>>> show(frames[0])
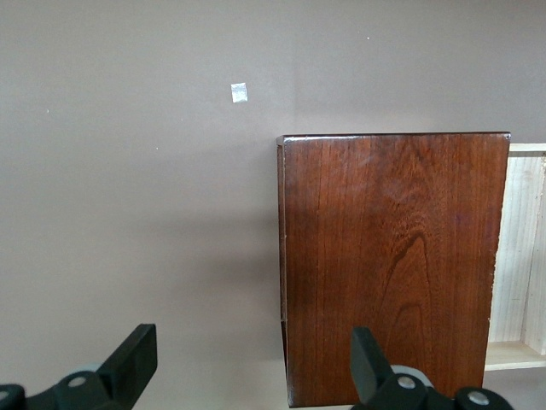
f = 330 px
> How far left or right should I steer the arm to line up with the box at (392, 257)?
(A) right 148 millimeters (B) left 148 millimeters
A
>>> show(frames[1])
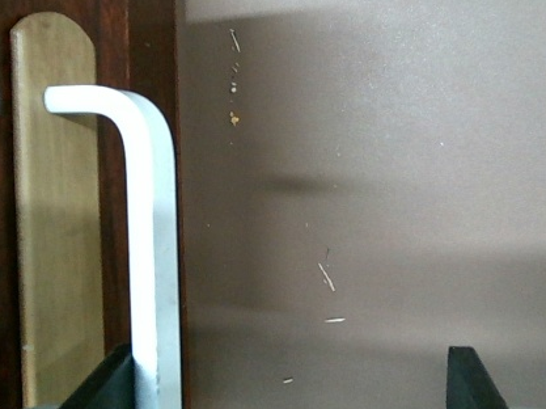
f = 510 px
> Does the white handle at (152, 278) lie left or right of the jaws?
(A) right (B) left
B
